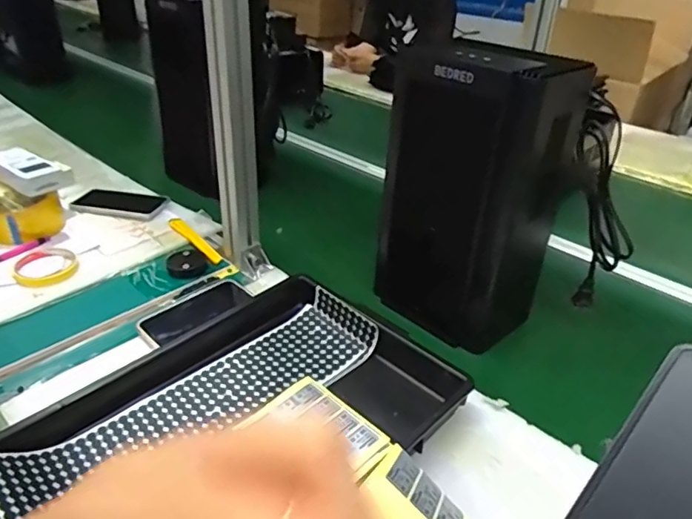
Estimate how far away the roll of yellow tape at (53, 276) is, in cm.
81.2
